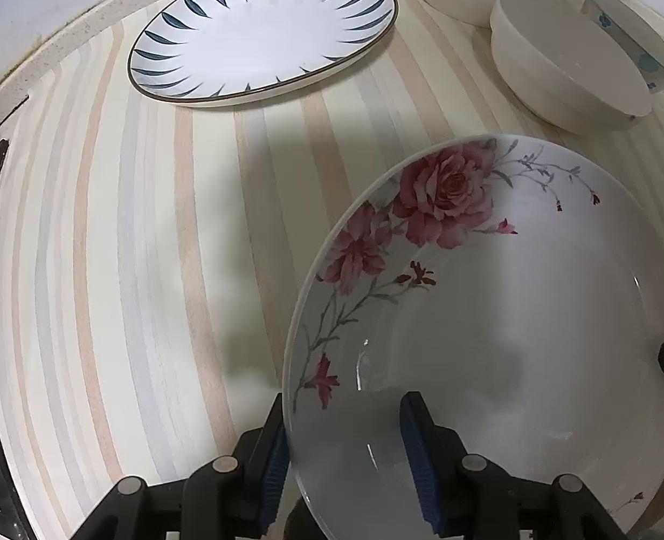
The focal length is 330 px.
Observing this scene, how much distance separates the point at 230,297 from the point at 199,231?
0.040 m

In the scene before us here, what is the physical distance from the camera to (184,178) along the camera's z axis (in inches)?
6.73

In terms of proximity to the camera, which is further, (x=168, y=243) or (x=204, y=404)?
(x=168, y=243)

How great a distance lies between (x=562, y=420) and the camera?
0.408 ft

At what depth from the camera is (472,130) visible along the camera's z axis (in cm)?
16.9

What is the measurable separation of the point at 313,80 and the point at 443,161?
0.360ft

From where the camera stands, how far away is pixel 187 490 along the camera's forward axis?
0.190 ft

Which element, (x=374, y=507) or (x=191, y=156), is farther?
(x=191, y=156)

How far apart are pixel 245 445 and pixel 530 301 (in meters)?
0.133

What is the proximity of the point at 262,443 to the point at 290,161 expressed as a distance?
5.41 inches

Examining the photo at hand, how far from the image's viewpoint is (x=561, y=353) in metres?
0.131

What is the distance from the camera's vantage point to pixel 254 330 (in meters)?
0.149

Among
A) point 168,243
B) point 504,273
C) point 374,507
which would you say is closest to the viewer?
point 374,507

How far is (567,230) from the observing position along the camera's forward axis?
0.122 m

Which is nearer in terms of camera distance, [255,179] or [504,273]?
[504,273]

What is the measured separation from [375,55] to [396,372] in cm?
19.6

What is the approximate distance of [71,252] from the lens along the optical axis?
16.7cm

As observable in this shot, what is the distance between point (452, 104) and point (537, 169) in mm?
91

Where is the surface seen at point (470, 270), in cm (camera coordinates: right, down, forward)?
(5.9, -0.1, 13.3)

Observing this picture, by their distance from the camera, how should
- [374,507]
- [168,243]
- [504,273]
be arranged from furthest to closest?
1. [168,243]
2. [504,273]
3. [374,507]

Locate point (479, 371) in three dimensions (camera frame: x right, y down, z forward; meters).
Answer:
(0.066, 0.044, 0.132)

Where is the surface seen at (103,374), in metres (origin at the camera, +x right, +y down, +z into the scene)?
(-0.130, 0.054, 0.147)

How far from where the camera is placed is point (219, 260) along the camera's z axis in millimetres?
158
